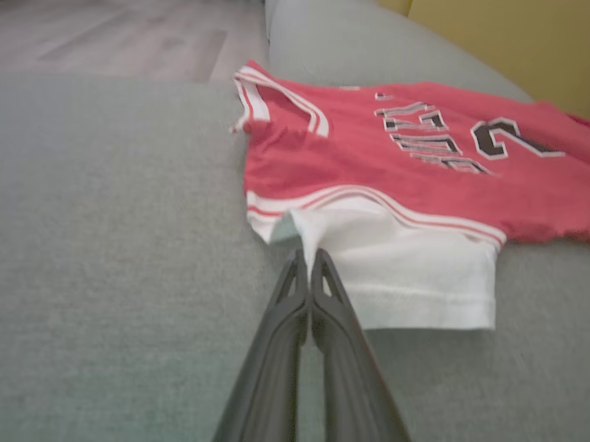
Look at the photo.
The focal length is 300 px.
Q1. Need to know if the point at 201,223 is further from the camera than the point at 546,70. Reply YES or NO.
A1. NO.

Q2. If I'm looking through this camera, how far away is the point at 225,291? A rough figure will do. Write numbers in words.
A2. Fourteen centimetres.

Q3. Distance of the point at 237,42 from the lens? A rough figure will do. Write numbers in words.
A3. One hundred eighty-seven centimetres.

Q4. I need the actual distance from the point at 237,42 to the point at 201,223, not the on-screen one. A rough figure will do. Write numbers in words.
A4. Two hundred four centimetres.

